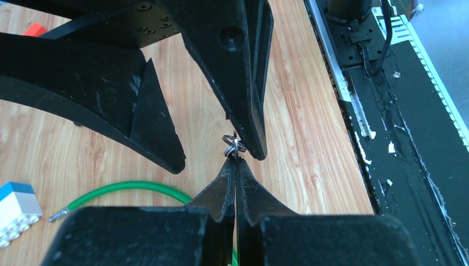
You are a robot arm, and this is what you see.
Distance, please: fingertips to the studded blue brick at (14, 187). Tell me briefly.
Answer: Right now, the studded blue brick at (14, 187) is 37.1 cm from the gripper tips.
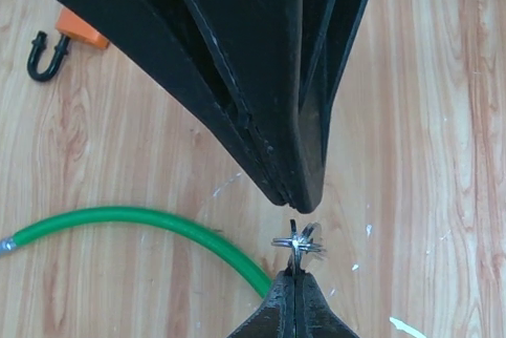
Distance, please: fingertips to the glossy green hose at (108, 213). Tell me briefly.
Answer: Right now, the glossy green hose at (108, 213) is 22.0 cm from the gripper tips.
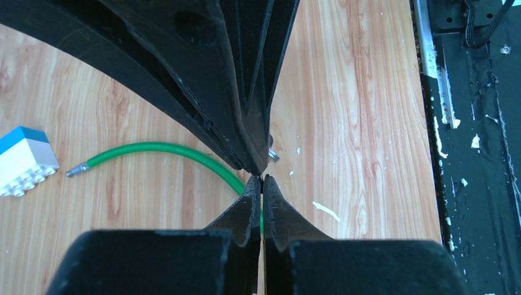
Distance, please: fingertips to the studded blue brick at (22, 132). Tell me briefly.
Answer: Right now, the studded blue brick at (22, 132) is 34.1 cm from the gripper tips.
